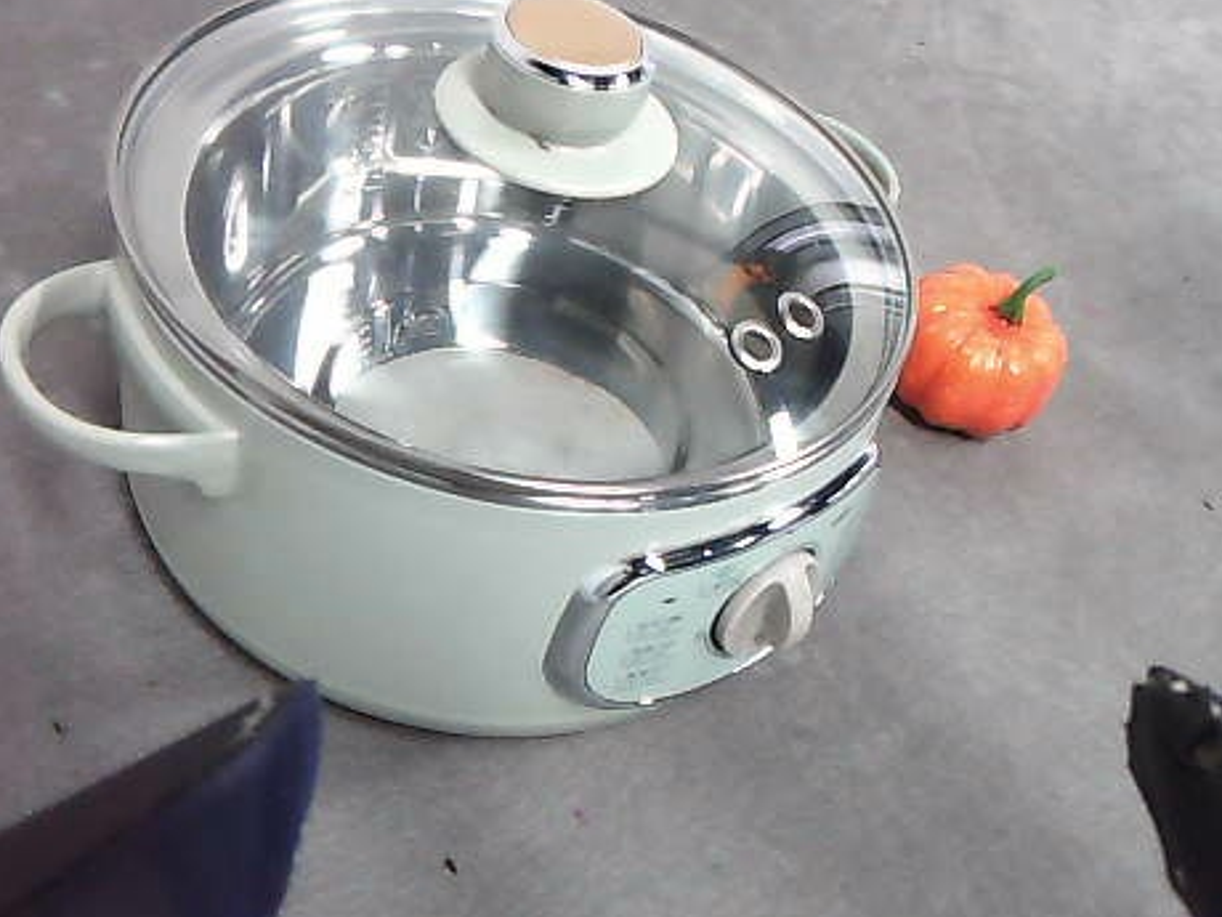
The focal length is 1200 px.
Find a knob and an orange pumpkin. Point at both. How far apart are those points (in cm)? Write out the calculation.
Knob: pixel (769, 612), depth ≈ 35.4 cm
Orange pumpkin: pixel (986, 362), depth ≈ 52.7 cm
Offset across the image ≈ 13.4 cm
Depth offset = 52.7 - 35.4 = 17.3 cm
Total distance = √(offset across the image² + depth offset²) = √(13.4² + 17.3²) = 21.9 cm
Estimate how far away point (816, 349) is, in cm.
39.8
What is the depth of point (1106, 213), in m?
0.73
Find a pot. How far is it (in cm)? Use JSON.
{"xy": [508, 314], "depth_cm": 49.4}
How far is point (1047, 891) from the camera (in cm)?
41.9
